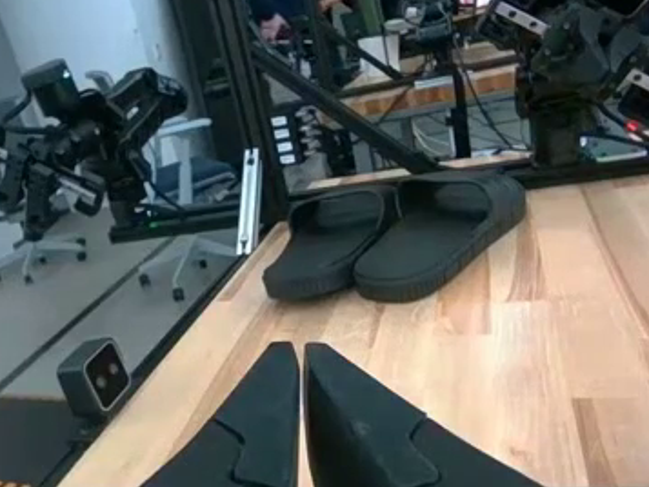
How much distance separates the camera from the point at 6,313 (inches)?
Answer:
about 127.1in
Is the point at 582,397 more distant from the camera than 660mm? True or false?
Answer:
false
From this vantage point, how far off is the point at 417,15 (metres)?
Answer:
about 1.706m
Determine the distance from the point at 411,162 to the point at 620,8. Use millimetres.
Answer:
about 294mm
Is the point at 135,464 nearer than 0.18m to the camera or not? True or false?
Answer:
false
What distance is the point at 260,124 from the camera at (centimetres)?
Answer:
about 78.2cm
